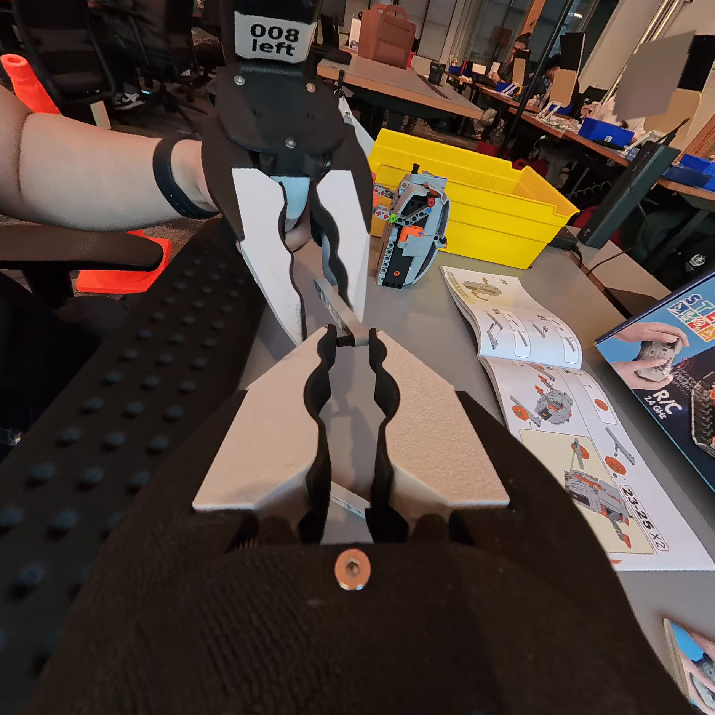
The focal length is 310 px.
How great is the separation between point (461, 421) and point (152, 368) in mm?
214

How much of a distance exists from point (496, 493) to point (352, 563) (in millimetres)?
34

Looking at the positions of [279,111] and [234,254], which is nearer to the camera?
[279,111]

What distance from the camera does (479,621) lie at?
45 mm

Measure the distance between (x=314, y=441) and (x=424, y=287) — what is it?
0.354 meters

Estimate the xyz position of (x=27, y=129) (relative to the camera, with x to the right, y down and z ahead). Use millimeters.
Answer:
(-287, -199, 265)

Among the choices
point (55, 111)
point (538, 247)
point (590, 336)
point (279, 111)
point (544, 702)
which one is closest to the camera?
point (544, 702)

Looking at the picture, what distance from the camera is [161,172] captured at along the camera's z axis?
0.810ft

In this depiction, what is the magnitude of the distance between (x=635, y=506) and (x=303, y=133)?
13.82 inches

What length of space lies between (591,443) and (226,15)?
0.379m

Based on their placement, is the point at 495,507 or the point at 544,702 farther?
the point at 495,507

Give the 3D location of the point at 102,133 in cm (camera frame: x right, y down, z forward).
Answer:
(-22.2, -19.5, 26.6)

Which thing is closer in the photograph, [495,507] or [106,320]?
[495,507]

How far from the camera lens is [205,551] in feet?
0.185

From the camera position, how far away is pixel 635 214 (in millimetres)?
2001

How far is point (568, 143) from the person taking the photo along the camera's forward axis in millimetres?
2491

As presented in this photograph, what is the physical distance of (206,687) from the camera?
1.55 inches

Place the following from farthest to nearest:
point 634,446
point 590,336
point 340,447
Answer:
point 590,336 → point 634,446 → point 340,447

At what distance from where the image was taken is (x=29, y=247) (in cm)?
42.3

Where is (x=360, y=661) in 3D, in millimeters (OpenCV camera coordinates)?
(0, 41, 41)

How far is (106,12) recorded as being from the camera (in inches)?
83.09

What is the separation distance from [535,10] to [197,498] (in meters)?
7.887

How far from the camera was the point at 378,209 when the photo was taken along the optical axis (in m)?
0.309
